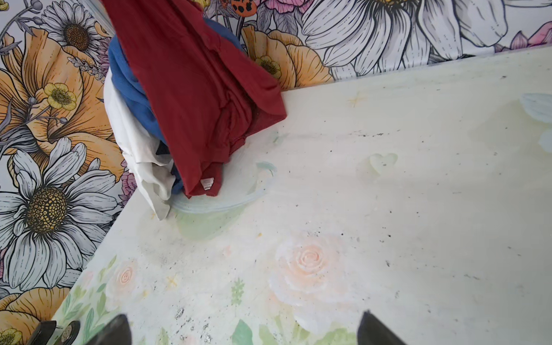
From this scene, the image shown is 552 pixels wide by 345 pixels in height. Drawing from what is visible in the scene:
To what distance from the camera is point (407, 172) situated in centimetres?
33.6

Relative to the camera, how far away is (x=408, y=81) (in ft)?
1.38

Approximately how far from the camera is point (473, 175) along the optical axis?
0.30m

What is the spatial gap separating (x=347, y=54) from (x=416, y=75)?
0.12 meters

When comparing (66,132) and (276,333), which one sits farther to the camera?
(66,132)

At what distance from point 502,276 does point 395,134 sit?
19.2 centimetres

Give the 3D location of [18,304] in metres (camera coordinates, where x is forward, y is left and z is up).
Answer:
(0.473, 0.591, -0.282)

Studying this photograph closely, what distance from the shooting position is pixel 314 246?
33.0 centimetres

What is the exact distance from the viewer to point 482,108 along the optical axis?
34.4cm

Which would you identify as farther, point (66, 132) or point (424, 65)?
point (66, 132)

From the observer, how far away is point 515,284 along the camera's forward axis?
0.778ft

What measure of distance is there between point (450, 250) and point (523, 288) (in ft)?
0.17

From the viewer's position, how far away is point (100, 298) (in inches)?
17.77

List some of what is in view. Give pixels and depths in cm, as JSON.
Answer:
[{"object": "blue cloth", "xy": [127, 80], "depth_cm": 37.3}]

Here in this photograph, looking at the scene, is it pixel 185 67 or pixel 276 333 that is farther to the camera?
pixel 185 67

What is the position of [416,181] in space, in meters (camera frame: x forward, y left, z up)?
(0.325, -0.167, -0.012)

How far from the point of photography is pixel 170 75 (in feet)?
1.28

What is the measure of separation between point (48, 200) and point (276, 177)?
1.798 feet
